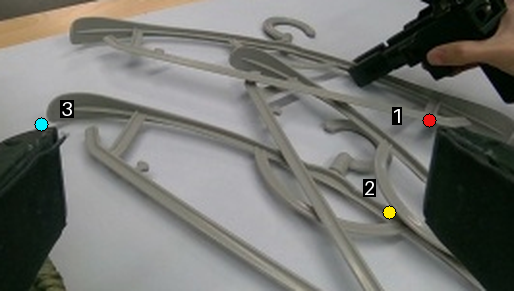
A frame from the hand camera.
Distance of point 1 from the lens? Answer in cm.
approximately 41.2 cm
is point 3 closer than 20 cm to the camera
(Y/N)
N
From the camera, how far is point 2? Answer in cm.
approximately 31.3 cm
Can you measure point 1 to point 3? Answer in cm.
approximately 34.5 cm
